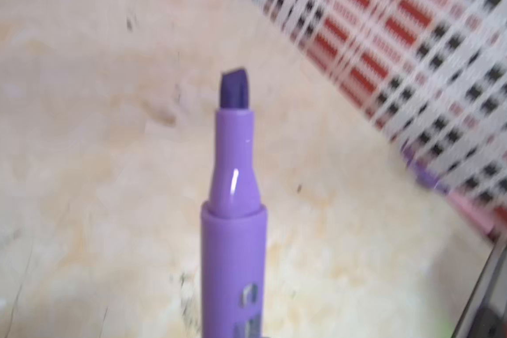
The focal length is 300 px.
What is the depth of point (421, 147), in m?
0.580
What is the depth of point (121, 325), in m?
0.213
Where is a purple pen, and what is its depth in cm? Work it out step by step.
Position in the image: (233, 209)
Opposite edges: (201, 262), (264, 262)
Apparent size = 264 - 201 = 63 px
Physical size ≈ 1.3 cm
Distance = focal length × physical size / apparent size = 300 × 1.3 / 63 = 6.2 cm
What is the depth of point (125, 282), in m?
0.231
